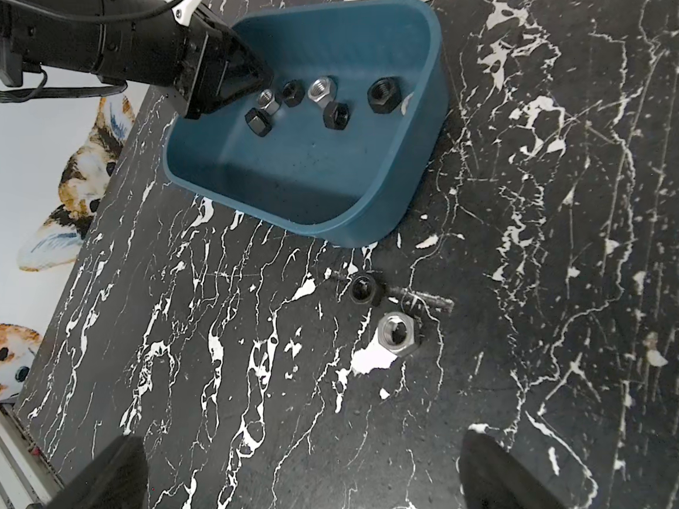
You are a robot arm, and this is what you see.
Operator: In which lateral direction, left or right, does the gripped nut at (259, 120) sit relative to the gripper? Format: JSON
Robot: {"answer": "left"}
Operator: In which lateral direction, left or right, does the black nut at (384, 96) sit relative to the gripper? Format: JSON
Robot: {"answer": "right"}
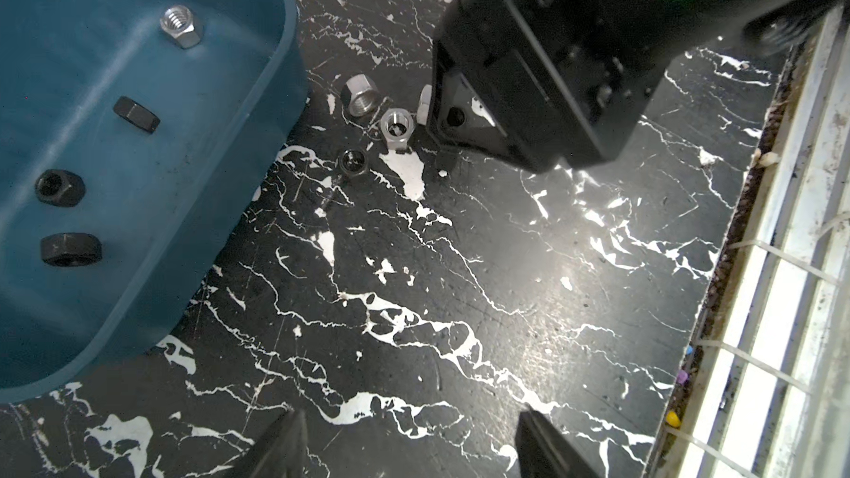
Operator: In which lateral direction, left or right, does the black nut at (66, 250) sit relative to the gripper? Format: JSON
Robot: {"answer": "left"}
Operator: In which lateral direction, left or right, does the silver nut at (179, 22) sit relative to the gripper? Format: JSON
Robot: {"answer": "left"}
